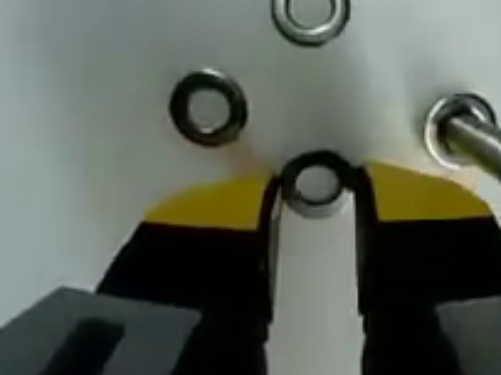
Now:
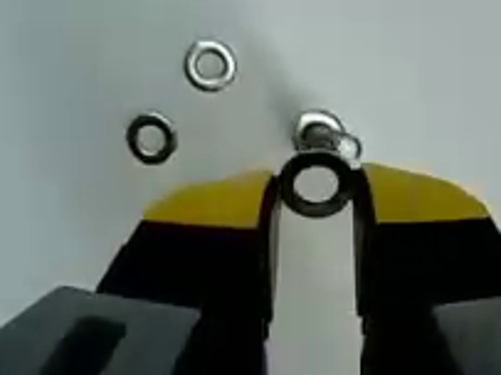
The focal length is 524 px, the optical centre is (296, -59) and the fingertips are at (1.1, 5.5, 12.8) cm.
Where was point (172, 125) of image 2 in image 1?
[240, 90]
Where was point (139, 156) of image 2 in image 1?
[189, 133]
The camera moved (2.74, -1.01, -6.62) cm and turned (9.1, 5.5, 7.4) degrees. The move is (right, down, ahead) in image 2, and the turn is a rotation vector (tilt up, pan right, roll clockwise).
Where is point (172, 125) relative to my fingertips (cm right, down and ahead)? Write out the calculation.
Match in image 1: (240, 90)
Lens distortion: too large to triangulate
Depth: about 18.4 cm
Right of the camera: about -4.7 cm
Down from the camera: about 6.9 cm
From the fingertips = (right, down, depth) - fingertips = (-4.7, 6.9, 18.4) - (1.1, 5.5, 12.8) = (-5.8, 1.4, 5.6) cm
Would closing now pinch that exact spot? no
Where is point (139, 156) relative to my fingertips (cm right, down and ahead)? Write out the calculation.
Match in image 1: (189, 133)
Lens distortion: too large to triangulate
Depth: about 17.9 cm
Right of the camera: about -5.9 cm
Down from the camera: about 8.1 cm
From the fingertips = (right, down, depth) - fingertips = (-5.9, 8.1, 17.9) - (1.1, 5.5, 12.8) = (-7.0, 2.6, 5.1) cm
Would closing now pinch that exact spot? no
